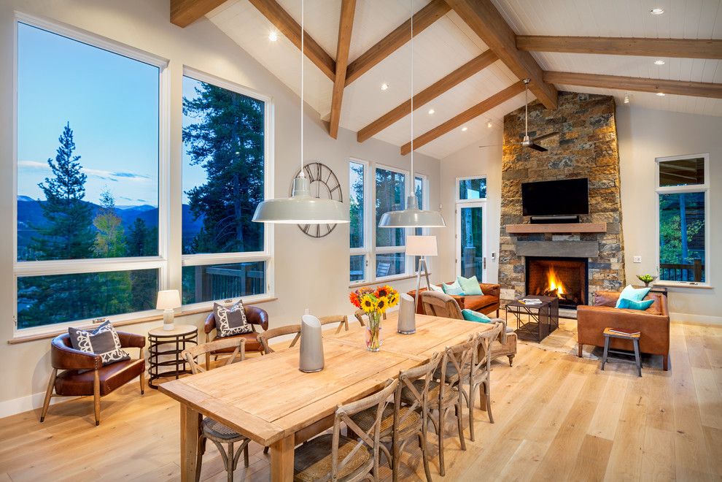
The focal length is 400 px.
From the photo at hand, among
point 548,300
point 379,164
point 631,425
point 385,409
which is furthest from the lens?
point 379,164

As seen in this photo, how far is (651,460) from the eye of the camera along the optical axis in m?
2.68

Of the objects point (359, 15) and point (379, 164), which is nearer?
point (359, 15)

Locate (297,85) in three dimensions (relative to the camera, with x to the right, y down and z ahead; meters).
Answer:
(-0.90, -2.20, 5.62)

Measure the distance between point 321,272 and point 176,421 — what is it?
3272mm

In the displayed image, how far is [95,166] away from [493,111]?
264 inches

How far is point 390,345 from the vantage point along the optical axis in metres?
2.86

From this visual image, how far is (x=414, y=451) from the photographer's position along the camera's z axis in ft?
9.18

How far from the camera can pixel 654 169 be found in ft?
22.7

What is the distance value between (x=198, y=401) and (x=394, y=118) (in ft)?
18.5

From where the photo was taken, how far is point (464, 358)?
2.69 metres

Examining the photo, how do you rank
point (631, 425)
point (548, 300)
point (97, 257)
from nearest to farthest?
1. point (631, 425)
2. point (97, 257)
3. point (548, 300)

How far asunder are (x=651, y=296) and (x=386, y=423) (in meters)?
5.25

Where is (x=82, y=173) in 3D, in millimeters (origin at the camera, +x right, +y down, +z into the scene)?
(-2632, -638, 3770)

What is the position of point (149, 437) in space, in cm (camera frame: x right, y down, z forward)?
(-157, 146, 296)

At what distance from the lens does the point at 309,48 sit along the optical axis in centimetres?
486

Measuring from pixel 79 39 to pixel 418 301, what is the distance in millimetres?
4873

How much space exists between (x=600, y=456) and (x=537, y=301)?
3196mm

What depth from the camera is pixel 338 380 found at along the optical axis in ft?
7.10

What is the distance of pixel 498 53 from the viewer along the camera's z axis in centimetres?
525

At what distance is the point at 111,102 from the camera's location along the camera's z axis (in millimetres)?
3996

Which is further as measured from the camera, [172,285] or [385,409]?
[172,285]
